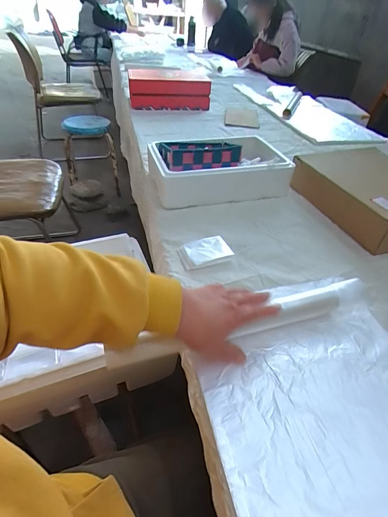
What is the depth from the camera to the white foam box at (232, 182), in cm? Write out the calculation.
Edges: (150, 175), (293, 165)
Physical size parallel to the image plane ≈ 35.8 cm
Size in pixels = √((293 − 150)² + (175 − 165)²) = 143 px
Focal length ≈ 310 px
Depth = focal length × physical size ÷ size in pixels = 310 × 35.8 ÷ 143 = 77.6 cm
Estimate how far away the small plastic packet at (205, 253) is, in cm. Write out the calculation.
Edges: (180, 260), (228, 246)
Physical size parallel to the image plane ≈ 9.6 cm
Size in pixels = √((228 − 180)² + (260 − 246)²) = 50 px
Depth = focal length × physical size ÷ size in pixels = 310 × 9.6 ÷ 50 = 59.5 cm
